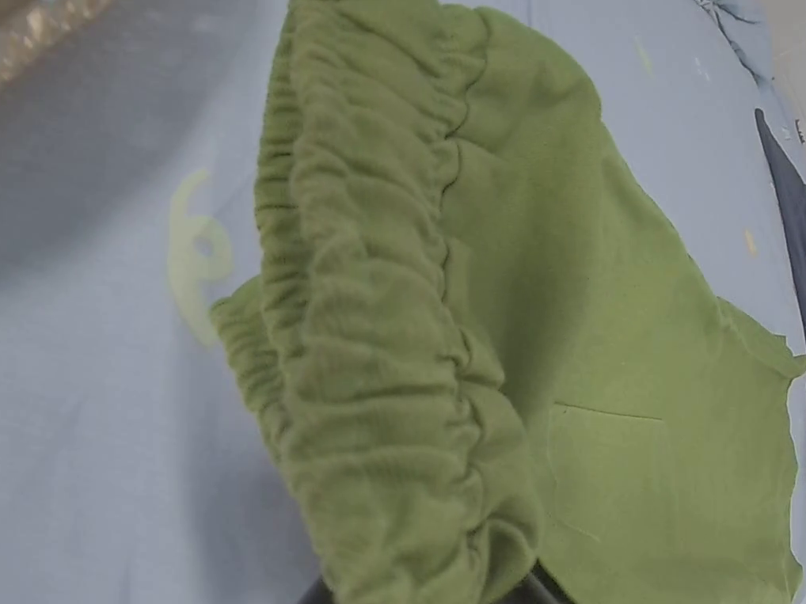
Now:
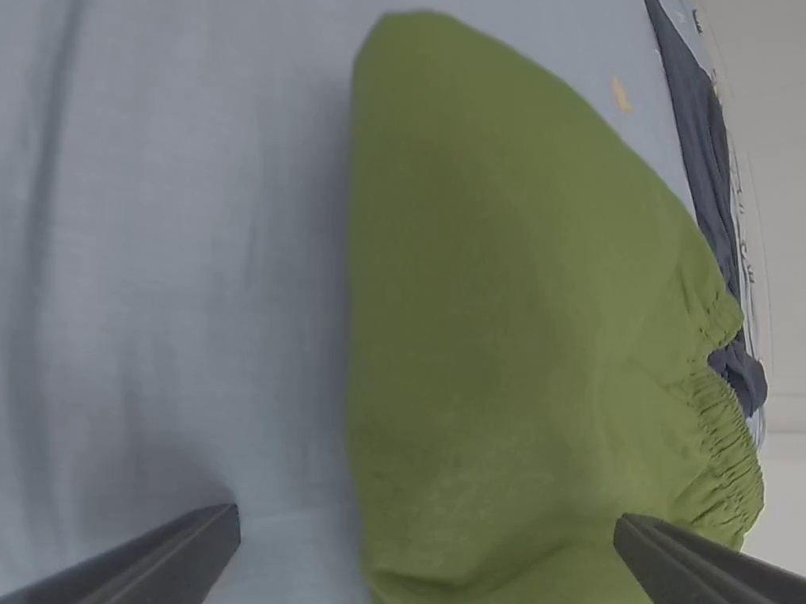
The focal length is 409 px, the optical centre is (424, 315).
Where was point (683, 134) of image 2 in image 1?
[793, 257]
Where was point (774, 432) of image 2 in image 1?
out of view
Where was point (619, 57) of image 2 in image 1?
[748, 207]
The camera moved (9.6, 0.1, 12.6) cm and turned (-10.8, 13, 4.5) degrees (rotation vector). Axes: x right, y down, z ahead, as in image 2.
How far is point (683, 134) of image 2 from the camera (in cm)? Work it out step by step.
Same point in image 1: (793, 257)
Lens distortion: too large to triangulate
Estimated depth ≈ 42.5 cm
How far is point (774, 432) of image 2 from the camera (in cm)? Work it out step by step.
Same point in image 1: out of view, so can't triangulate
Estimated depth ≈ 66.7 cm
